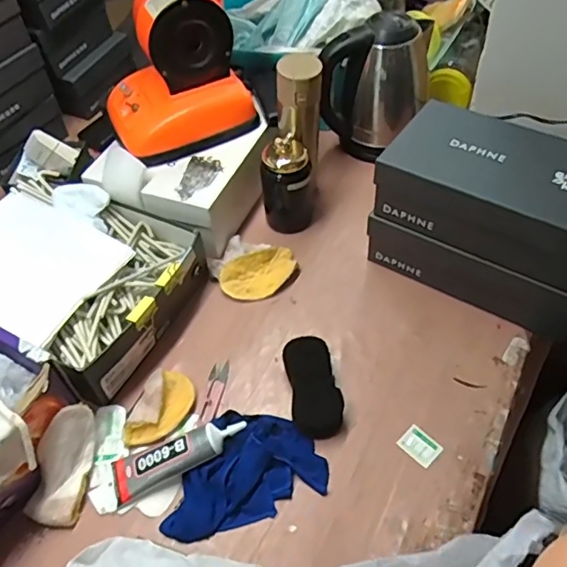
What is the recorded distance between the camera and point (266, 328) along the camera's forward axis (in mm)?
777

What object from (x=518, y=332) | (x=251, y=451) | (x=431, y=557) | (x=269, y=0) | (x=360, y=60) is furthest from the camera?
(x=269, y=0)

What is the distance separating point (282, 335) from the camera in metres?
0.77

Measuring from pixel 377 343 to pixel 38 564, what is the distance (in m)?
0.48

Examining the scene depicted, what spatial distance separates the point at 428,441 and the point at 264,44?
0.72 metres

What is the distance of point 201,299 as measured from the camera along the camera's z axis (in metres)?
0.81

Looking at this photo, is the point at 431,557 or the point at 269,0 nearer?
the point at 431,557

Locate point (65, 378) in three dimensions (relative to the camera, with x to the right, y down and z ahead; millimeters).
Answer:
(-252, 109, 635)

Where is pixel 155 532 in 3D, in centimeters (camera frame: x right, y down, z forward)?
(-14.4, 27.9, 61.7)

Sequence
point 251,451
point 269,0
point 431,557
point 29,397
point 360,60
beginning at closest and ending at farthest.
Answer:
1. point 431,557
2. point 29,397
3. point 251,451
4. point 360,60
5. point 269,0

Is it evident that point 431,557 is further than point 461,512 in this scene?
No

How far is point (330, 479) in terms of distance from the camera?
643mm

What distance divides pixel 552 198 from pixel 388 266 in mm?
253

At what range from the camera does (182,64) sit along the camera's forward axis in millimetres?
781

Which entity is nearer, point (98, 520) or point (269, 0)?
point (98, 520)

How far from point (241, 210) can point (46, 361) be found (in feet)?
1.31

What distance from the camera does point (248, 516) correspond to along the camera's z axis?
0.62 metres

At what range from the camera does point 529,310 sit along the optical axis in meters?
0.72

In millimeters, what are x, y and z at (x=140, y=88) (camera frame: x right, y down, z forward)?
(-220, -300, 845)

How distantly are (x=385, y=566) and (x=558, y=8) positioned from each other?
0.74 metres

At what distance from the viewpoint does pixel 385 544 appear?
596 millimetres

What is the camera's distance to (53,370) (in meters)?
0.60

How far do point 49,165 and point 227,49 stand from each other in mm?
388
